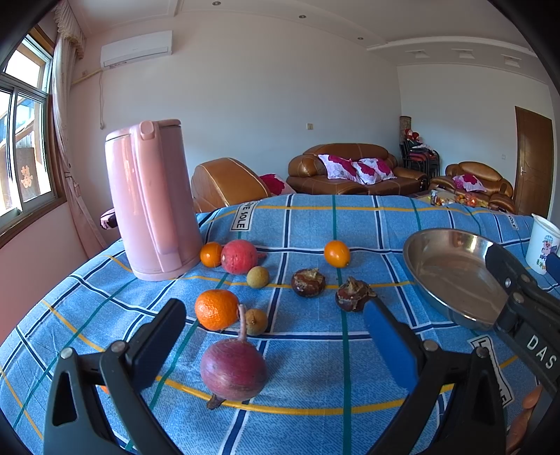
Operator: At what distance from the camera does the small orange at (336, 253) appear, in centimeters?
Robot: roughly 28.1 centimeters
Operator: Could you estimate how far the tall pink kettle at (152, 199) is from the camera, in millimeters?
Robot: roughly 195 millimeters
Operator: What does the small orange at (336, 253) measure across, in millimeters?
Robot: roughly 41 millimeters
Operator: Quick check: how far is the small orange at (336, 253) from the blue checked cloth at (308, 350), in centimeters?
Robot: roughly 14.4 centimeters
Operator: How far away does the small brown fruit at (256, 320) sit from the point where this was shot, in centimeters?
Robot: roughly 19.1 centimeters
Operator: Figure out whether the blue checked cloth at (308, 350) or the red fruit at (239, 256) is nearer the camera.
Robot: the blue checked cloth
